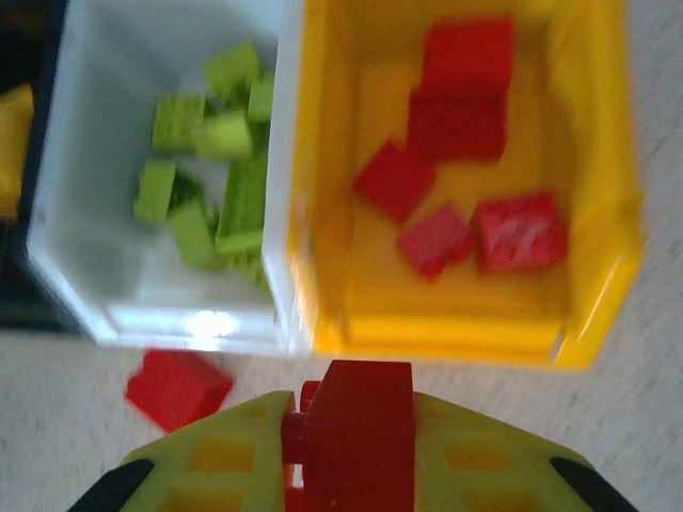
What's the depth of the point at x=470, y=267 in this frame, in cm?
22
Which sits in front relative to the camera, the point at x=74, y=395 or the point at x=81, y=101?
point at x=81, y=101
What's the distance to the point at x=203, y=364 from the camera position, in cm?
22
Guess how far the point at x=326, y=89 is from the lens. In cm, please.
17
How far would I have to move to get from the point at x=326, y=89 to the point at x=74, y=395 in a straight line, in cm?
24
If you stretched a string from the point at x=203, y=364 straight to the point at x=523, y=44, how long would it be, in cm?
24
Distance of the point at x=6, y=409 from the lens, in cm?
26
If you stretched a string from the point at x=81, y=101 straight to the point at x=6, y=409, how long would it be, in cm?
20
